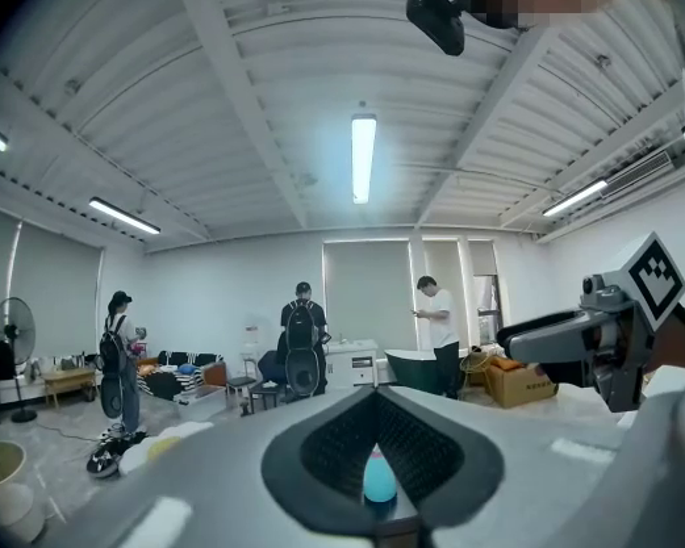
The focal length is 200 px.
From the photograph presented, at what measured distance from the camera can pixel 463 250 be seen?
10.555ft

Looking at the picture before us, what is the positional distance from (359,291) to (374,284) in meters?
0.272

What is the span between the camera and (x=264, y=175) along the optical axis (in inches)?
86.51

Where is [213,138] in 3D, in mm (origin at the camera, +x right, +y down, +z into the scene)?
(-1235, -1267, 1551)

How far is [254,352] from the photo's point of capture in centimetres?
275.4

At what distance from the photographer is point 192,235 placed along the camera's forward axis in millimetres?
3353

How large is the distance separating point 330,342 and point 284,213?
2200 mm

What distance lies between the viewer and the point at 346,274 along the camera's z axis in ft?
11.109

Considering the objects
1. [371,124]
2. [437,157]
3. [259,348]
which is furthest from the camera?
[259,348]

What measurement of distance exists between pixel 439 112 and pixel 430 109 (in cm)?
8.9

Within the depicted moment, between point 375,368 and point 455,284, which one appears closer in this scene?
point 375,368

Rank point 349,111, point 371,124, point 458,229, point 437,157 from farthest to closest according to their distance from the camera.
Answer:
point 458,229 > point 437,157 > point 349,111 > point 371,124

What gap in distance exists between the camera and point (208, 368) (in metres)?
2.562

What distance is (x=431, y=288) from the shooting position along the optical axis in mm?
2280

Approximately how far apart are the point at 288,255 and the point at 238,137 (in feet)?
6.654

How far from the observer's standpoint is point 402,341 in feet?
10.146

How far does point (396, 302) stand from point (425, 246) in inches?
45.99

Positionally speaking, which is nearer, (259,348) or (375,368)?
(375,368)

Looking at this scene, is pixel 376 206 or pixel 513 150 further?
pixel 376 206

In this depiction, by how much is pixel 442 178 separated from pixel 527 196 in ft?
5.454

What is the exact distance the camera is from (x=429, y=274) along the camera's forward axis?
10.688ft

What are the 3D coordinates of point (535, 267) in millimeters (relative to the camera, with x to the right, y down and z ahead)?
(3959, -211, 2969)

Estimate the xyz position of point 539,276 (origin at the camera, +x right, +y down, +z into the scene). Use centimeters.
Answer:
(403.6, -1.7, 291.6)
